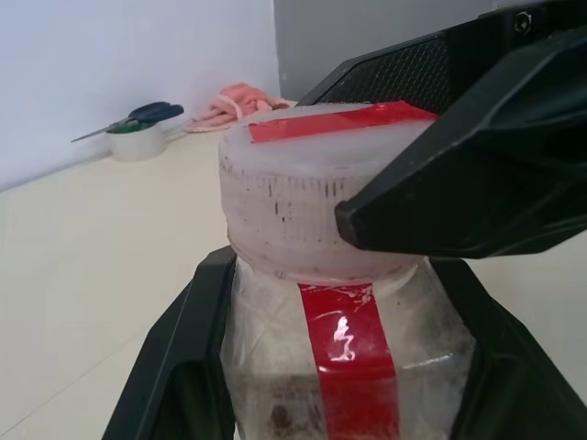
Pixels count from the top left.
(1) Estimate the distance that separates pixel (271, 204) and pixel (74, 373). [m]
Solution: 0.263
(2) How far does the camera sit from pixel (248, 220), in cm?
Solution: 6.1
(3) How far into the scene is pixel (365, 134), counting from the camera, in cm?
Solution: 6.3
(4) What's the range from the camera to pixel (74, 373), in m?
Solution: 0.248
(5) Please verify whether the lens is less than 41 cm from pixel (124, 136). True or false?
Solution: False
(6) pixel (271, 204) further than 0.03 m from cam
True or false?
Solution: True
